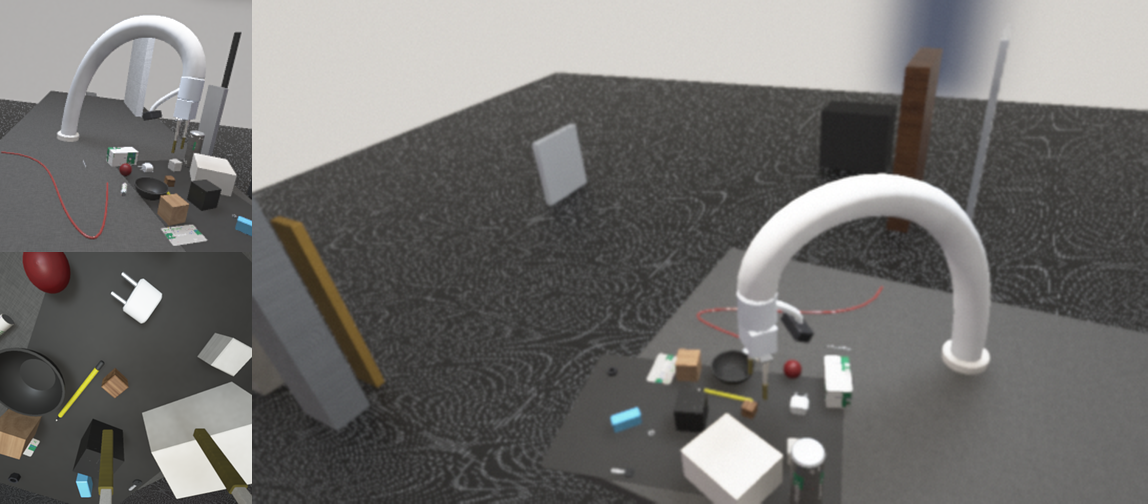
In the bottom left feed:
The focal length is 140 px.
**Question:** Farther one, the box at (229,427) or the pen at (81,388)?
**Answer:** the pen

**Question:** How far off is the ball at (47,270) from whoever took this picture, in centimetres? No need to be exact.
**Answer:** 11 cm

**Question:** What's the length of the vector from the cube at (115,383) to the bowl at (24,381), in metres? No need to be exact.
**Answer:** 0.13 m

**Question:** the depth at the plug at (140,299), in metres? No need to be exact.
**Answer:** 0.14 m

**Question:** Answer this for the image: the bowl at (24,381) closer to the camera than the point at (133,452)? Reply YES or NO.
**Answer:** YES

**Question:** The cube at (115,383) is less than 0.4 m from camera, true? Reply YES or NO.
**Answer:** YES

